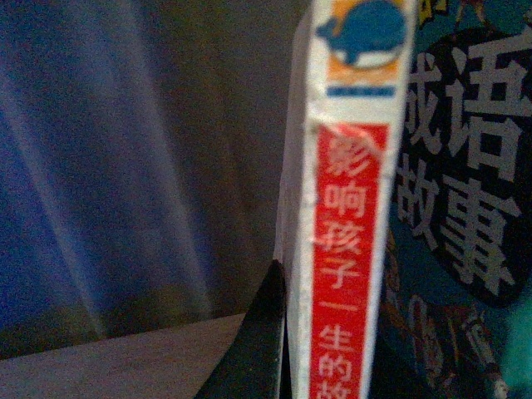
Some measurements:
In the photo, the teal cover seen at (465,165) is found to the right of the gripper.
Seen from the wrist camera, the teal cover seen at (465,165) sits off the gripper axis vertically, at 24 millimeters up.
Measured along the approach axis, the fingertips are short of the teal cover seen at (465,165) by 28 millimeters.
